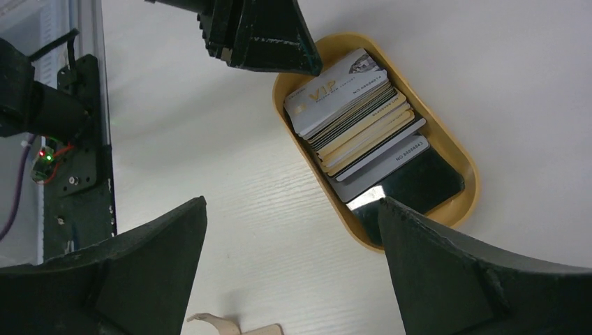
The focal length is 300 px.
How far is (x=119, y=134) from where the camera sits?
390mm

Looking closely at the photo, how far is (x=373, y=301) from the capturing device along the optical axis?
0.818 feet

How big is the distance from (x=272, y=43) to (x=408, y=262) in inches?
7.02

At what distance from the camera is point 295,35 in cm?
22.6

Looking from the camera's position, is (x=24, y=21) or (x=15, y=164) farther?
(x=24, y=21)

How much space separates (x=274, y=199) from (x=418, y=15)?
225 mm

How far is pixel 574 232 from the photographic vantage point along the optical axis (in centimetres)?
21.4

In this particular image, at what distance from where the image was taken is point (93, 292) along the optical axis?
6.6 cm

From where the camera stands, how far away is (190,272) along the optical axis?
0.411ft

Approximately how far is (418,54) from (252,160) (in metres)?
0.190

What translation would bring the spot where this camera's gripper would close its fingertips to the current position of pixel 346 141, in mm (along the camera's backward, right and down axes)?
(-105, 45, -40)

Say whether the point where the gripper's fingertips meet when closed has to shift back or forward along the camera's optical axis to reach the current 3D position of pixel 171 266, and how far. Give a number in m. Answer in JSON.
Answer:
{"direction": "back", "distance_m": 0.043}

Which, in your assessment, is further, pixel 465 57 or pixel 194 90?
pixel 194 90

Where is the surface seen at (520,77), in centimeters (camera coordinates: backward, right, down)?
(-24.5, 18.5, -7.5)

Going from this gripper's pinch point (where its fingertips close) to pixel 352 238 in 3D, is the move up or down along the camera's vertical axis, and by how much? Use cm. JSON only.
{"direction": "down", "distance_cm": 4.5}

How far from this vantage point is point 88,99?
40.8 centimetres

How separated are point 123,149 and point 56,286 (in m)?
0.373

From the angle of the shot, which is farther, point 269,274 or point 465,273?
point 269,274

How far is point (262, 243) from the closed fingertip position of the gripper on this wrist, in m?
0.157

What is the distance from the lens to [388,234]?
0.132 metres

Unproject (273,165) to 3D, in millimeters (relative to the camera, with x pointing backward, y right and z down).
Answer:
(-305, -21, -3)

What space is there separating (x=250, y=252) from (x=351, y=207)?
11.1cm

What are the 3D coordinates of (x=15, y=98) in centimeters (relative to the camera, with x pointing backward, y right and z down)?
(-30.8, -28.7, -7.3)

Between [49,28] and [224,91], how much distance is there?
0.376 meters

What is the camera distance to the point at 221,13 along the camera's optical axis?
19.1 centimetres

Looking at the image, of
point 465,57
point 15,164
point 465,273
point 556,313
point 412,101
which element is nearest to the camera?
point 556,313

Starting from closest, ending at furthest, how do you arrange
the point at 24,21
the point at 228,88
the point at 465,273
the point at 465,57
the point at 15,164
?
the point at 465,273
the point at 465,57
the point at 228,88
the point at 15,164
the point at 24,21
